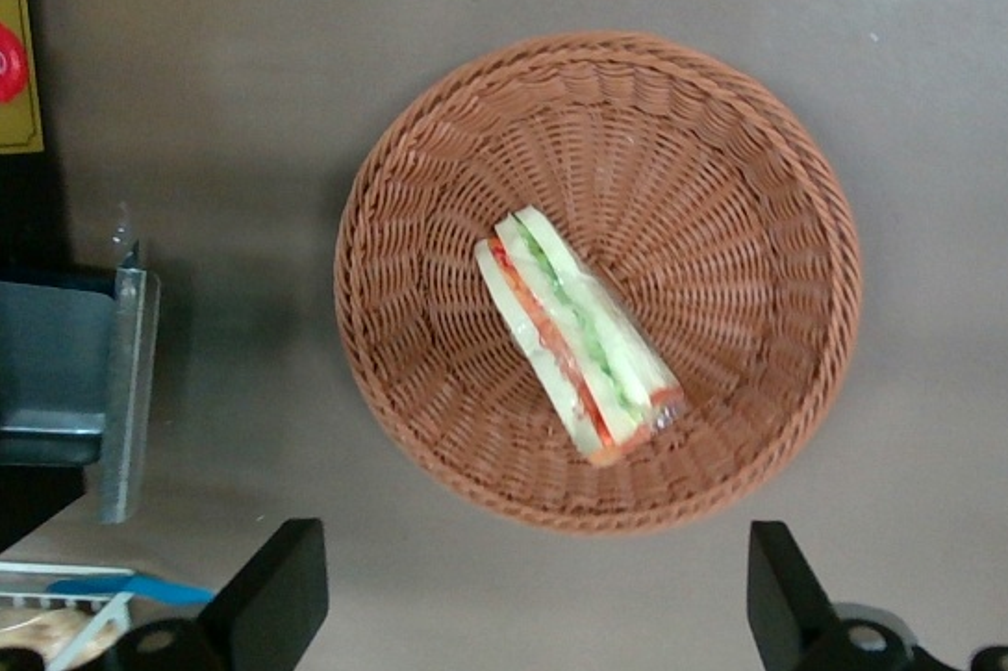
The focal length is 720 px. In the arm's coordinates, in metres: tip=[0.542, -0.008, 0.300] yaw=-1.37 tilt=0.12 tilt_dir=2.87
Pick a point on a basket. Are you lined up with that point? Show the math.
Basket: at (777, 236)
Going straight down, the gripper lands at: (593, 283)
Gap right in the image: about 0.106 m
Gap up in the image: about 0.016 m
Image right, in the arm's axes = (cos(yaw), sin(yaw)) = (cos(-1.37), sin(-1.37)) = (0.199, -0.980)
Image up, in the arm's axes = (-sin(yaw), cos(yaw)) = (0.980, 0.199)
Move = gap right * image right + gap up * image up = 0.106 * (0.199, -0.980) + 0.016 * (0.980, 0.199) = (0.037, -0.101) m
New position = tip + move = (0.542, -0.008) + (0.037, -0.101) = (0.579, -0.109) m
Length of the move = sqrt(0.037^2 + (-0.101)^2) = 0.108 m
Lined up (within 0.02 m)? 0.108 >= 0.02, so no
